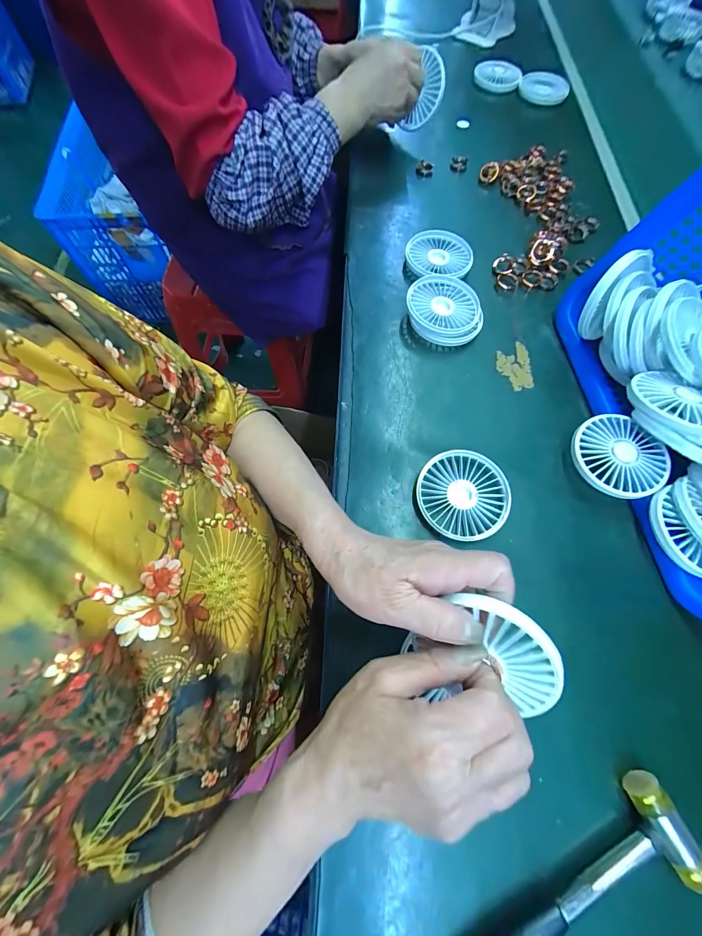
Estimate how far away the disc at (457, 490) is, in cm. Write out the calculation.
Edge pixels: (415, 496), (511, 496)
Actual span ≈ 9.6 cm
Span in the image = 511 - 415 = 96 px
Focal length ≈ 340 px
Distance = focal length × actual span / span in the image = 340 × 9.6 / 96 = 34.0 cm
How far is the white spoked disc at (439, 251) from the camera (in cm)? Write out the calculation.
Edge pixels: (404, 254), (473, 254)
Actual span ≈ 9.5 cm
Span in the image = 473 - 404 = 69 px
Distance = focal length × actual span / span in the image = 340 × 9.5 / 69 = 46.8 cm
